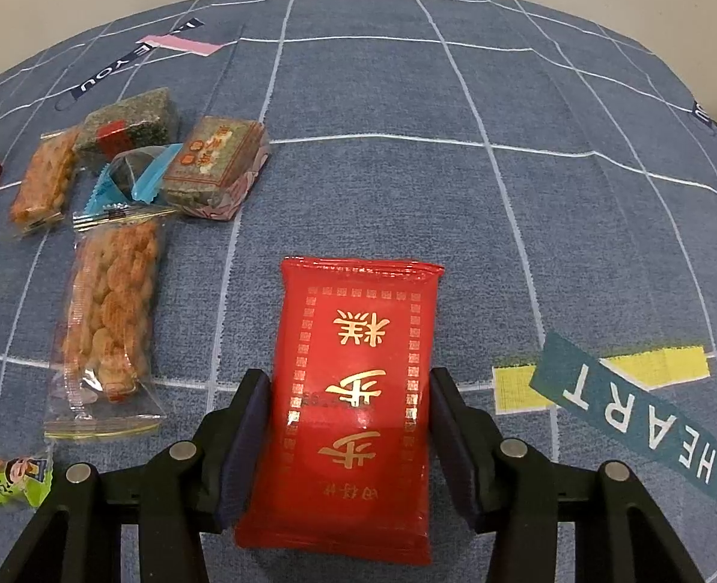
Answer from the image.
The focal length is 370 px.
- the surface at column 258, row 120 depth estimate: 0.189 m
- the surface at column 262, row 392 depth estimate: 0.106 m
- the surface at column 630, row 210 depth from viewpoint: 0.168 m
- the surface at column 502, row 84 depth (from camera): 0.214 m
